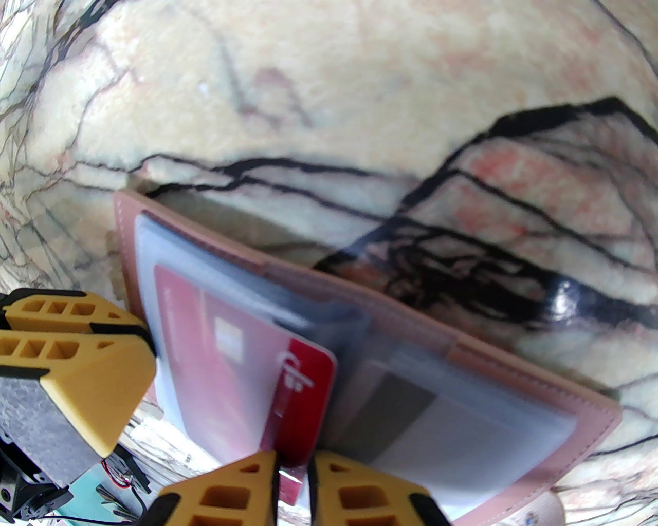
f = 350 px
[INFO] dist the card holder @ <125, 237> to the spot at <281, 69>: 7.3 cm
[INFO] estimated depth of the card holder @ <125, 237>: 10.2 cm
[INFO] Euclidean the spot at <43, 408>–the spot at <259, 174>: 9.1 cm
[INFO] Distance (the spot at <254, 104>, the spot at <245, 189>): 2.0 cm
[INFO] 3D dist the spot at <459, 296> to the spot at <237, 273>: 4.9 cm
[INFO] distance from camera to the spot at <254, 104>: 6.9 cm
